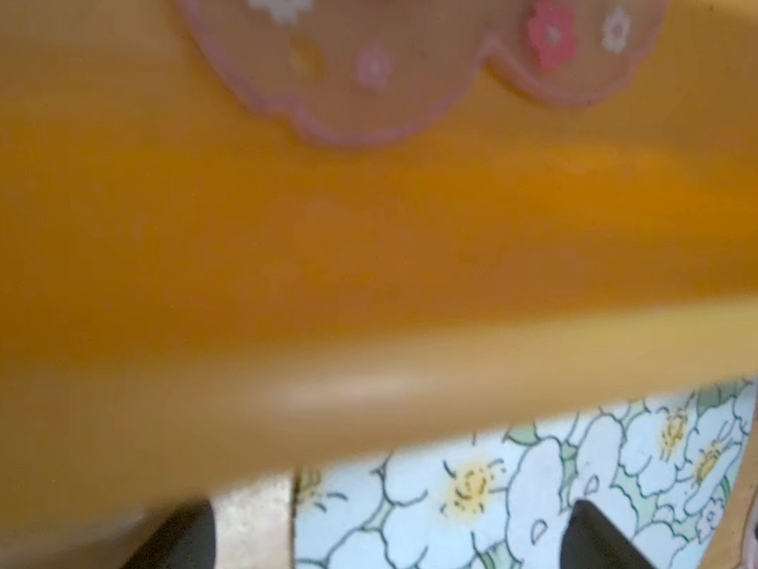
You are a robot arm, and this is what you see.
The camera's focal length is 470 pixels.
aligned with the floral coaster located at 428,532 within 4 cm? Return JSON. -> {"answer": true}
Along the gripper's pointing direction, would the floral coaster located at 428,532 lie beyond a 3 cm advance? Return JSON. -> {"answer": false}
